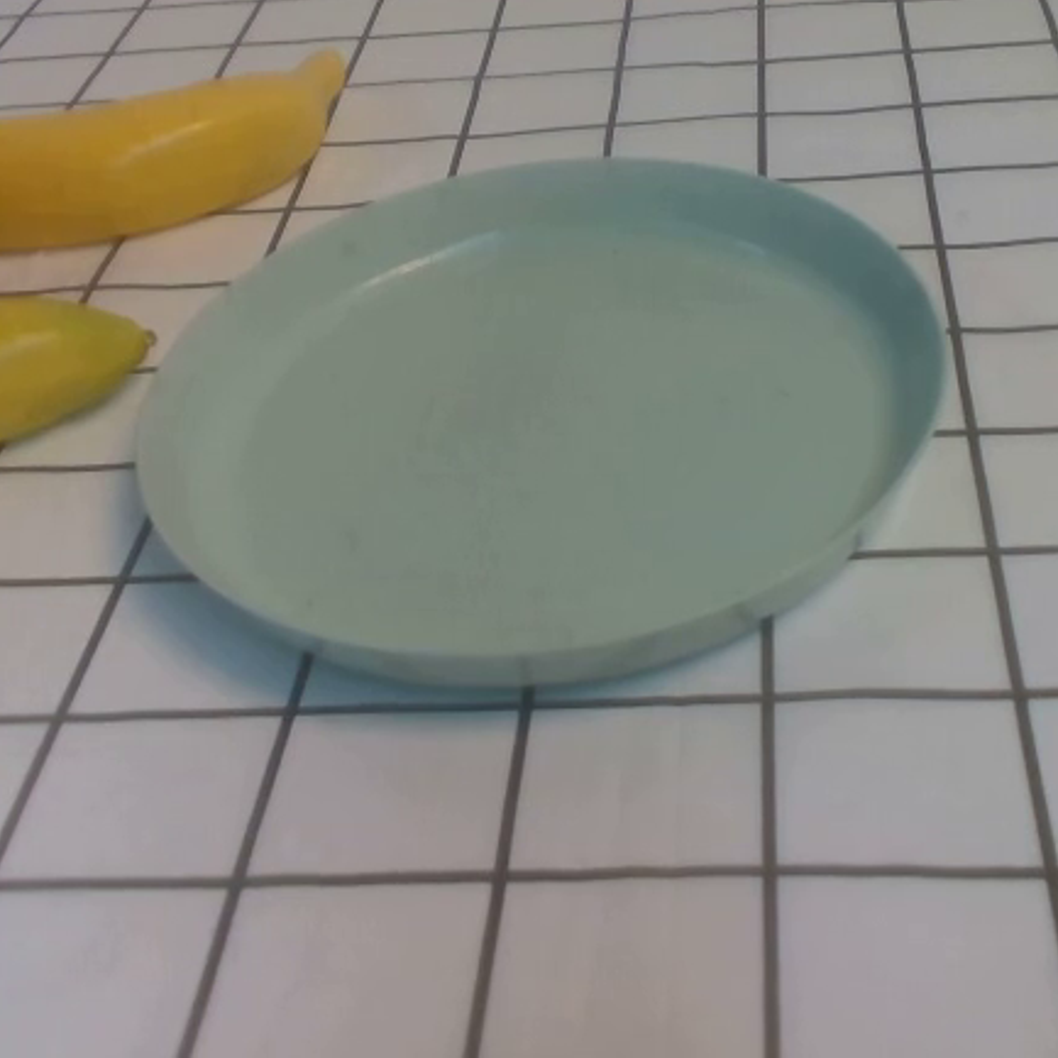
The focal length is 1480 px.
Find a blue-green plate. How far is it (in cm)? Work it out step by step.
Position in the image: (538, 411)
Edges: (138, 449), (941, 398)
Apparent size = sqrt((941 - 138)^2 + (449 - 398)^2) = 805 px
Real size ≈ 18.7 cm
Distance from the camera = focal length * real size / apparent size = 1480 * 18.7 / 805 = 34.4 cm
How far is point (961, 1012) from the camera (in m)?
0.244
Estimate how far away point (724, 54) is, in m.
0.527
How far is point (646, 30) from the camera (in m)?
0.547
